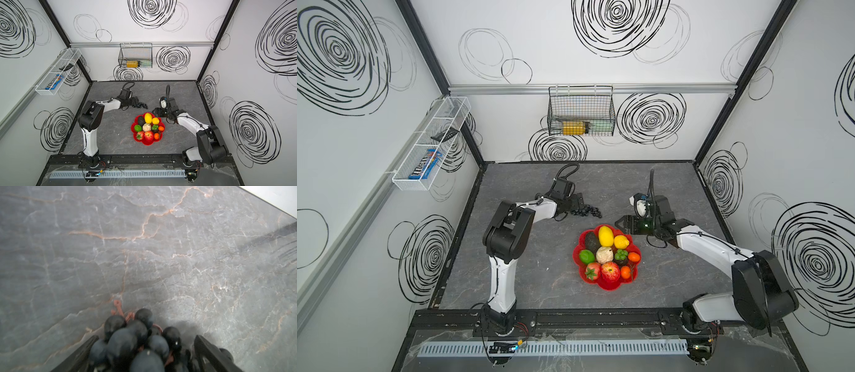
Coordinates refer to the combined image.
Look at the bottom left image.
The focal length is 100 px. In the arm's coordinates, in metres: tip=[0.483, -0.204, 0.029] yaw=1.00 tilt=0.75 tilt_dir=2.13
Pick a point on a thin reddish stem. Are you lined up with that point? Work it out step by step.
Thin reddish stem: at (118, 306)
Where the gripper would land, going straight down: (140, 332)
Error right in the image ~ -0.025 m
Error up in the image ~ 0.027 m
Image right, in the arm's axes = (cos(yaw), sin(yaw)) = (cos(1.00), sin(1.00)) = (0.540, 0.841)
Image up, in the arm's axes = (-sin(yaw), cos(yaw)) = (-0.841, 0.540)
Move = error right * image right + error up * image up = -0.025 * (0.540, 0.841) + 0.027 * (-0.841, 0.540) = (-0.036, -0.006) m
Target = tip + move = (0.483, -0.204) + (-0.036, -0.006) = (0.447, -0.210) m
Length of the move = sqrt((-0.036)**2 + (-0.006)**2) = 0.036 m
Lined up (within 0.02 m)? 0.036 >= 0.02, so no
